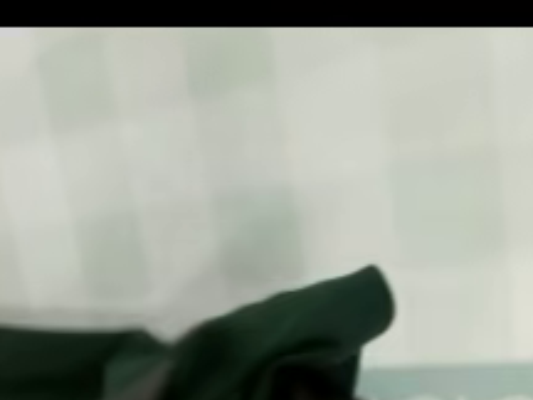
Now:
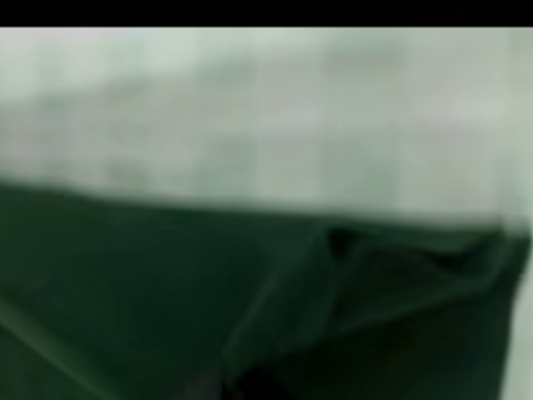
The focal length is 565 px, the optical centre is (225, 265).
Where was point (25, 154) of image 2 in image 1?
out of view
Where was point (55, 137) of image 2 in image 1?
out of view
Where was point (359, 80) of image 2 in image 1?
out of view
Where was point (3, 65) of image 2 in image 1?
out of view
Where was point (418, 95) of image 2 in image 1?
out of view
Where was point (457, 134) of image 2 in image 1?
out of view
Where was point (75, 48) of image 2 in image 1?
out of view
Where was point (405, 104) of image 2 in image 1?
out of view
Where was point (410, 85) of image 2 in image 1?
out of view
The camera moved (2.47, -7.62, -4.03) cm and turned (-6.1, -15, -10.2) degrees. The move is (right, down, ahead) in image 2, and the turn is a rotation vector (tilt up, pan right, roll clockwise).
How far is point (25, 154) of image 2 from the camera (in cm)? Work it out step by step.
Match in image 1: out of view, so can't triangulate
Depth ≈ 43.5 cm
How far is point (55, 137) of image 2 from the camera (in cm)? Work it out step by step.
Match in image 1: out of view, so can't triangulate
Depth ≈ 40.9 cm
